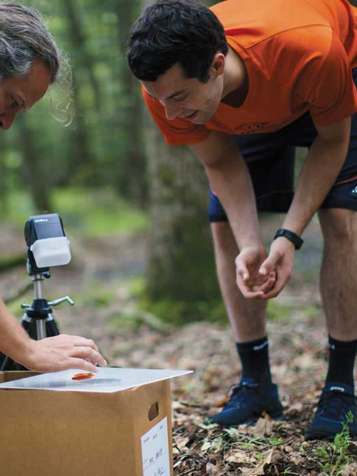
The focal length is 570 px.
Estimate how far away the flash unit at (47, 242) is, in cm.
196.8
